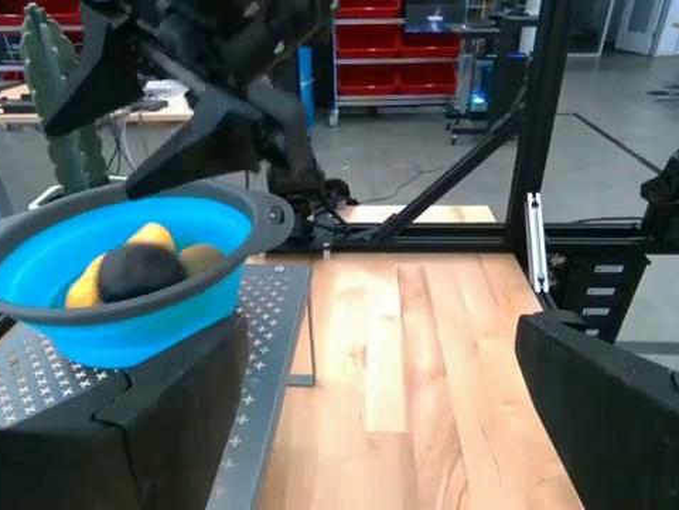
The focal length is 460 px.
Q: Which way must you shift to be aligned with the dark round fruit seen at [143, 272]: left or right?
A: left
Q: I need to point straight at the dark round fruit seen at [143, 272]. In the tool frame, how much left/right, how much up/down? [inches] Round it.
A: left 6 inches; down 2 inches
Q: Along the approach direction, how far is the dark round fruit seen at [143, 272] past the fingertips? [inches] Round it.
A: about 7 inches
